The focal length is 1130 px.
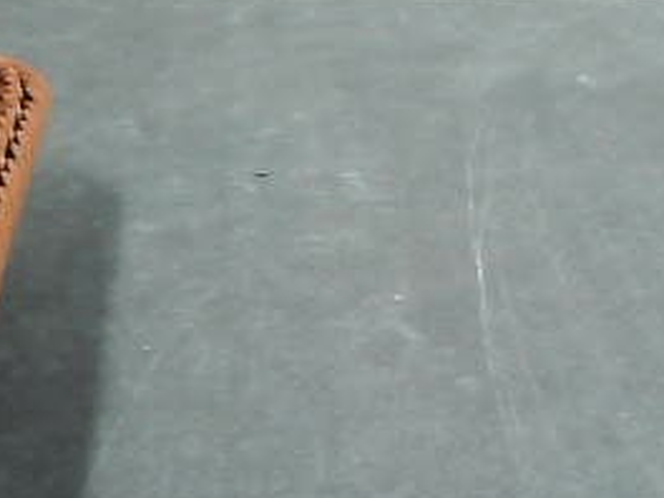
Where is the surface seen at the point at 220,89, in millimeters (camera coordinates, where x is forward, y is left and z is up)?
(589, 57, 81)

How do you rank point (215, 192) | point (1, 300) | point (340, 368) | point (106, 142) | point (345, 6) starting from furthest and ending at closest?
point (345, 6)
point (106, 142)
point (215, 192)
point (1, 300)
point (340, 368)

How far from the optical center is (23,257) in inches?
16.92

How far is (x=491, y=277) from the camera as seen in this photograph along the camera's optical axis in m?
0.43

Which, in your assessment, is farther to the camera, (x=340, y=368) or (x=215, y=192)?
(x=215, y=192)

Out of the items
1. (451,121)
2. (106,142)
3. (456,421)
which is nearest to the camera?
(456,421)

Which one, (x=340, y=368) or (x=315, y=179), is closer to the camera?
(x=340, y=368)

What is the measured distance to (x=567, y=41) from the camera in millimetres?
694

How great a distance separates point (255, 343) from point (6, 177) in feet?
0.32

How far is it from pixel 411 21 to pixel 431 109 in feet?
0.48

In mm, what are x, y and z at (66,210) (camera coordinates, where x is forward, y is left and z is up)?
(465, 107, 15)

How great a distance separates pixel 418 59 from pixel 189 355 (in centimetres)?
32.4

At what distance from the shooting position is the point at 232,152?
0.52m

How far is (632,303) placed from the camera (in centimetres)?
42.2

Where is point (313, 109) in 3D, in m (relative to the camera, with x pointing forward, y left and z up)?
(0.572, 0.009, 0.069)

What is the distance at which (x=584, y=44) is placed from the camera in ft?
2.28

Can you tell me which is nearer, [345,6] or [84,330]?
[84,330]

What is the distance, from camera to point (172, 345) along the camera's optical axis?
38.4cm

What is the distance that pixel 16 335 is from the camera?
383 mm

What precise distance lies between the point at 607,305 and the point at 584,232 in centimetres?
5.8

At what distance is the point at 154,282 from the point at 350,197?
0.350 ft

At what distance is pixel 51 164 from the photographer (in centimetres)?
50.0

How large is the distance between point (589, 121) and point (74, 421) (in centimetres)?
33.5
